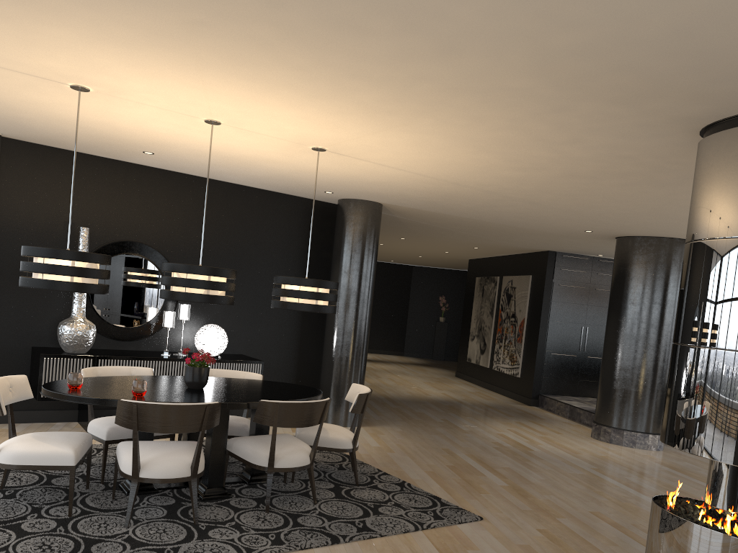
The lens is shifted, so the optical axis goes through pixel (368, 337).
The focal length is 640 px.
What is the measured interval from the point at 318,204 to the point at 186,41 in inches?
189

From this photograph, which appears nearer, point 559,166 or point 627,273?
point 559,166

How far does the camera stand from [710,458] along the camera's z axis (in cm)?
339

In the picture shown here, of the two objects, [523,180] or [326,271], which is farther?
[326,271]

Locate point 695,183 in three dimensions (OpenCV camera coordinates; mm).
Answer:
(1889, -892, 3678)

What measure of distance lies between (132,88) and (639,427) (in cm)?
708

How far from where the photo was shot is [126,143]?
5.72 metres

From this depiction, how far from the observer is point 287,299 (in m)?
5.08

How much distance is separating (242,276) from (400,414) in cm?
305

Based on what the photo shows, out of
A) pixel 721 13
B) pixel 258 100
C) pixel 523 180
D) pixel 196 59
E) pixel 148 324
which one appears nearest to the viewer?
pixel 721 13

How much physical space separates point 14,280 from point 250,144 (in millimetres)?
2802

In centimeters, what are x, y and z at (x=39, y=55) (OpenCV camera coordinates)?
(-185, -159, 358)

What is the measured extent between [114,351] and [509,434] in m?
4.93

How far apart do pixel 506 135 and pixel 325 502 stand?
2913 millimetres

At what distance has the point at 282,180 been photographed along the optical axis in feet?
22.3

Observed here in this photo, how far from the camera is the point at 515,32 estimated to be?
105 inches

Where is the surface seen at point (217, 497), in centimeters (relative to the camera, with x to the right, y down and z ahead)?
(-109, 115, 459)

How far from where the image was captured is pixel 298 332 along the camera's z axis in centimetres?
797

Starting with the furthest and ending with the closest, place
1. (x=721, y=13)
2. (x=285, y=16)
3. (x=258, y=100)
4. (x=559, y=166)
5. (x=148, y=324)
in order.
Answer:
(x=148, y=324) → (x=559, y=166) → (x=258, y=100) → (x=285, y=16) → (x=721, y=13)

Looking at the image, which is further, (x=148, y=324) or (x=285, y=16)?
(x=148, y=324)

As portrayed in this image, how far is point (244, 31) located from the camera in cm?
295

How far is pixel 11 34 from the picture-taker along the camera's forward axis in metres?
3.29

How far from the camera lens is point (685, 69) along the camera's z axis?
2.88m
